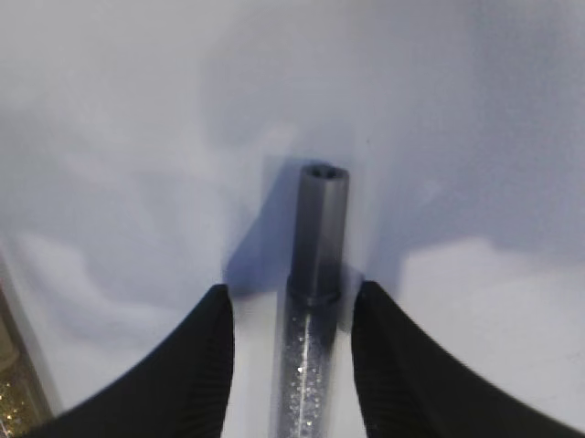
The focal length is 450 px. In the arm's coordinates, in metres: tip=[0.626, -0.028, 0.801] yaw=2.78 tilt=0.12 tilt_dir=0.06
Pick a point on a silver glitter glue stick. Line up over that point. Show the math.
Silver glitter glue stick: pixel (311, 365)
Spot straight below the gripper: (290, 295)
Error right in the picture ~ 0.007 m
Error up in the picture ~ -0.015 m
Picture right, in the arm's axes = (cos(yaw), sin(yaw)) = (cos(2.78), sin(2.78)) = (-0.935, 0.354)
Picture up, in the arm's axes = (-sin(yaw), cos(yaw)) = (-0.354, -0.935)
Move = error right * picture right + error up * picture up = 0.007 * (-0.935, 0.354) + (-0.015) * (-0.354, -0.935) = (-0.001, 0.017) m
New position = tip + move = (0.626, -0.028) + (-0.001, 0.017) = (0.625, -0.011) m
Length of the move = sqrt((-0.001)**2 + 0.017**2) = 0.017 m
Already lined up (within 0.02 m)? 0.017 < 0.02, so yes
